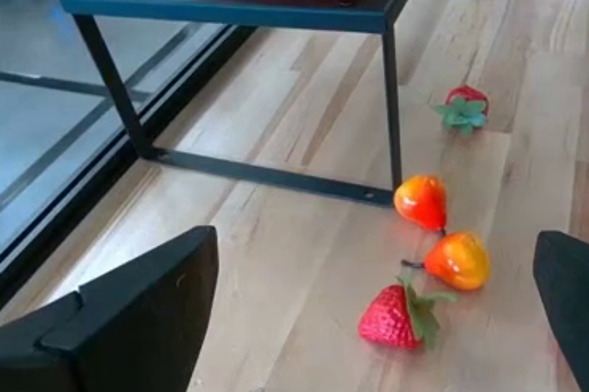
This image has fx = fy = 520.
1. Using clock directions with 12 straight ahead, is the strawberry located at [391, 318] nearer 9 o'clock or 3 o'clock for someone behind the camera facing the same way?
3 o'clock
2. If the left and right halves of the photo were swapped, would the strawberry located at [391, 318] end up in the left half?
yes
